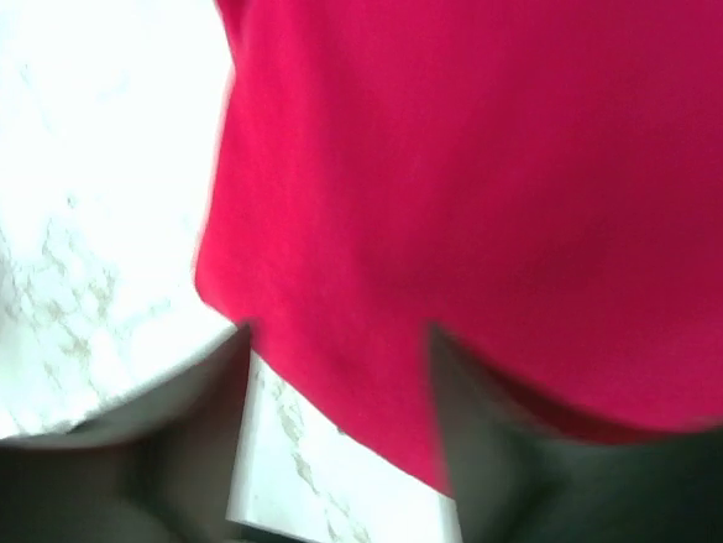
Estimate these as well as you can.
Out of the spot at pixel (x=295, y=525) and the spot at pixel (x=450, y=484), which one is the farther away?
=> The spot at pixel (x=295, y=525).
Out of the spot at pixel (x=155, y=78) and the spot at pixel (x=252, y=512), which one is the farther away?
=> The spot at pixel (x=252, y=512).
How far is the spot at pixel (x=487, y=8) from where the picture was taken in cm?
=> 15.9 cm.
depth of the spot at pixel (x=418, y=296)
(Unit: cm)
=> 18.4 cm.
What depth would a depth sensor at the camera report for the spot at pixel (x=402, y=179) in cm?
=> 17.8 cm.
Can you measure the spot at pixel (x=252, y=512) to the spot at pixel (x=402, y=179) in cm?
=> 28.2 cm.
